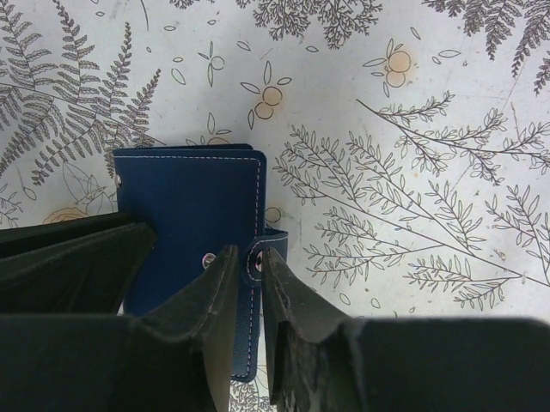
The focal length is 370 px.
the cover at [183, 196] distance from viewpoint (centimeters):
17
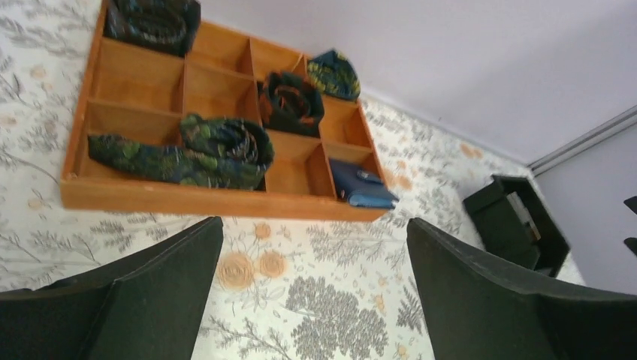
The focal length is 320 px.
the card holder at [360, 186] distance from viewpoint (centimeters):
38
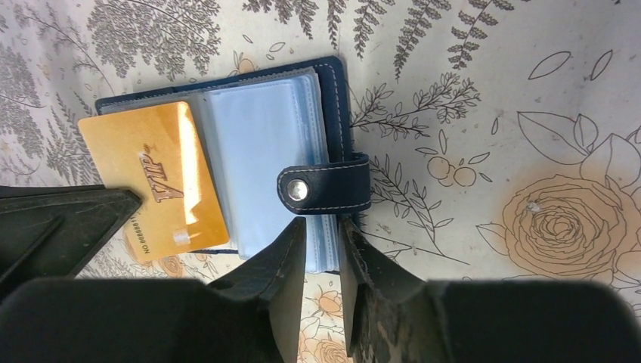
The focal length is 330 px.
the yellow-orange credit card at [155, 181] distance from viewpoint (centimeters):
17
